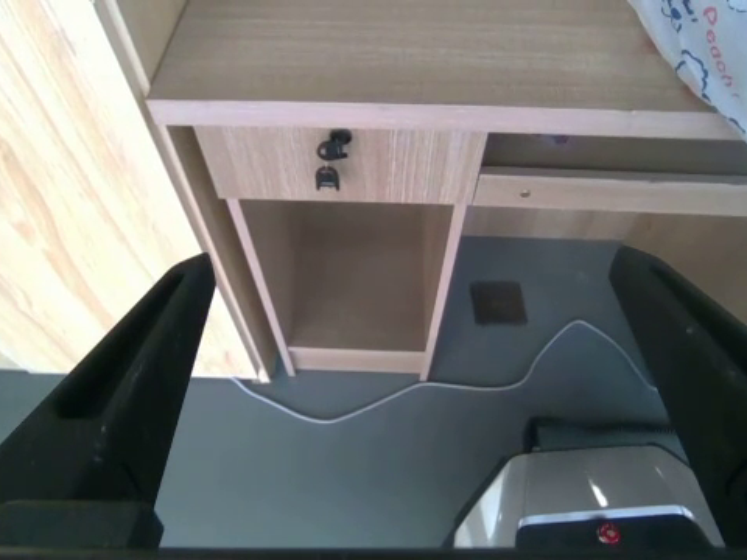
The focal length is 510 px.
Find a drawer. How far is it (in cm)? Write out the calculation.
Position in the image: (405, 165)
Endpoints: (207, 162), (479, 168)
Apparent size = sqrt((479 - 207)**2 + (168 - 162)**2) = 272 px
Actual size ~ 29.0 cm
Distance = focal length * actual size / apparent size = 510 * 29.0 / 272 = 54.4 cm
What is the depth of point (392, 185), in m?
0.566
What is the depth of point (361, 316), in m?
1.025
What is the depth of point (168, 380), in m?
0.105
